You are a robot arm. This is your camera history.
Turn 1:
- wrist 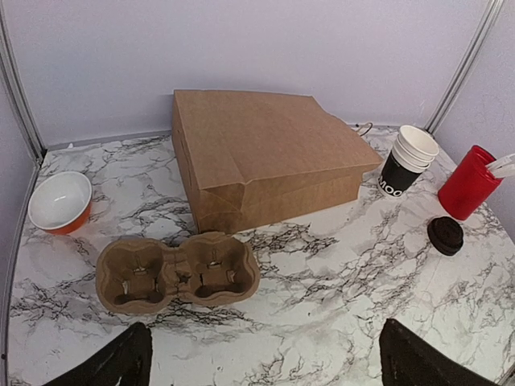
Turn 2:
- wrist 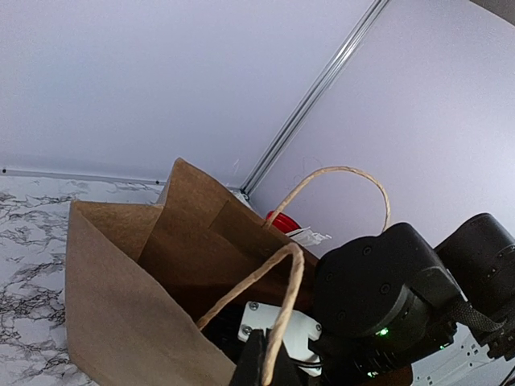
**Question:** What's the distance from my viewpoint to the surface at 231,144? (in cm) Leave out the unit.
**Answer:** 79.1

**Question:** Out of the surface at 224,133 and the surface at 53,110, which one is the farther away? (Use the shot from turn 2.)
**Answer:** surface at 224,133

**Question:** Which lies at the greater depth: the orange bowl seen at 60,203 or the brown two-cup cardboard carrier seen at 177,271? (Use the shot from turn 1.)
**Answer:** orange bowl

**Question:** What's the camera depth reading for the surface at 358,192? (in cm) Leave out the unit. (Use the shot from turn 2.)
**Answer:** 72.4

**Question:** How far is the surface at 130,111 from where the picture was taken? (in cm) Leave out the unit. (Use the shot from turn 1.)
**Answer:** 51.5

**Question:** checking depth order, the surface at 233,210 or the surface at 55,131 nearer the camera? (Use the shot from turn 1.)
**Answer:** surface at 233,210

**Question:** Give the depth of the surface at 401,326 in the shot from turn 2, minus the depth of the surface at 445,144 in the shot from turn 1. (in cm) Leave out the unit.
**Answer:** -68.2

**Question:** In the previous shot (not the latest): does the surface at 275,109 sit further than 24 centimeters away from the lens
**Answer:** yes

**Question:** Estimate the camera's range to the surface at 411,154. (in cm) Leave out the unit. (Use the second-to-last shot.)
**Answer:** 45.4

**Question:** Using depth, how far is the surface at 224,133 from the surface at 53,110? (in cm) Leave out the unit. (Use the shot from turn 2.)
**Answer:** 45.3

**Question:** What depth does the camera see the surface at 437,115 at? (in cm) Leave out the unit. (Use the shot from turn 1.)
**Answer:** 79.7

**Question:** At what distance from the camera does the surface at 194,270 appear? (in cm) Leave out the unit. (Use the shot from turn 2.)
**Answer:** 22.3

